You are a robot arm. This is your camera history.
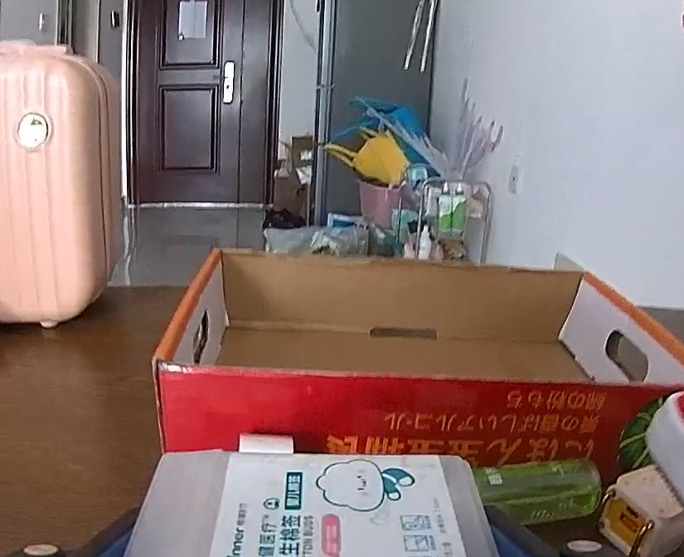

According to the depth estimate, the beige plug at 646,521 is 266 millimeters from the camera.
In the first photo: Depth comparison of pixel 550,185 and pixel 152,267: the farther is pixel 152,267.
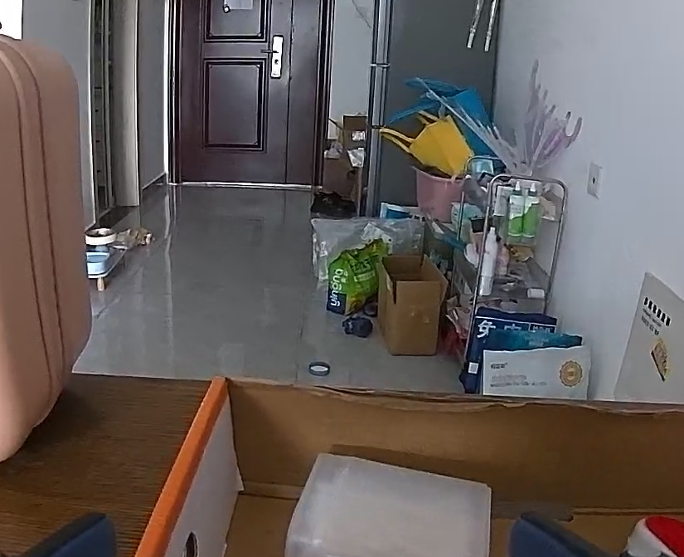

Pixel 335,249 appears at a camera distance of 2601 millimeters.
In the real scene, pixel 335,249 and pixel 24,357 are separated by 2320 millimeters, point to point.
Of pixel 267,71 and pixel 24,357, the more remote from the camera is pixel 267,71.
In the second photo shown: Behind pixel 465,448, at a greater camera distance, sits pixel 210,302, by 2284 millimeters.
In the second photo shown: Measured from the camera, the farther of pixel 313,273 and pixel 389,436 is pixel 313,273.
